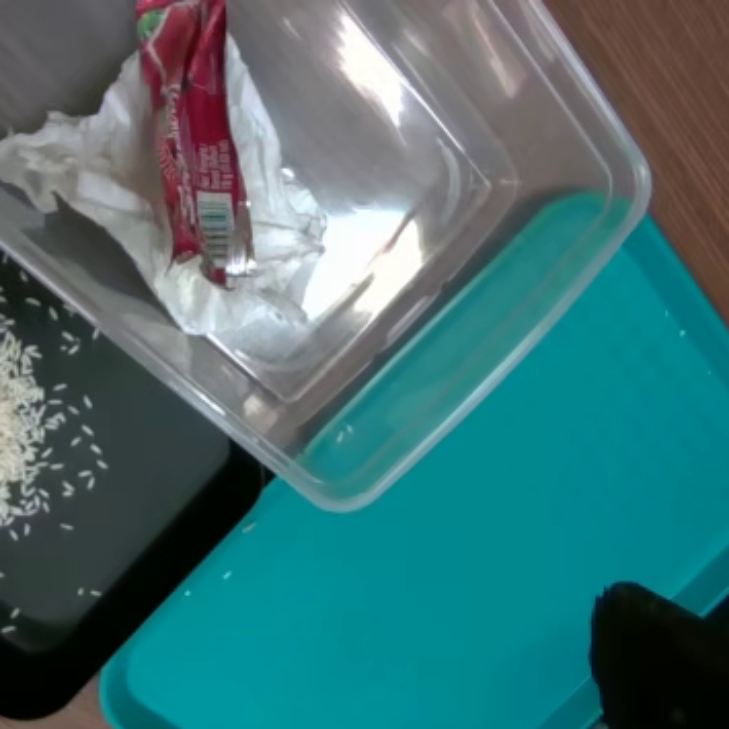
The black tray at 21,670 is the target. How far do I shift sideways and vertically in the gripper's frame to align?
13.9 centimeters to the left; 23.0 centimeters down

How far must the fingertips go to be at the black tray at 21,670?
~32.4 centimeters

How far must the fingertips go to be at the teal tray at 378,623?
~34.5 centimeters

